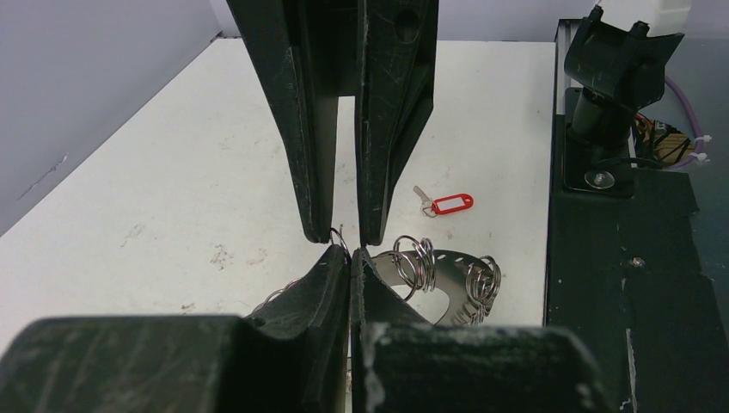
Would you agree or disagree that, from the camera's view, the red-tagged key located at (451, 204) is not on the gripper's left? agree
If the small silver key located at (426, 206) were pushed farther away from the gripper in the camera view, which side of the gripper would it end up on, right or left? right
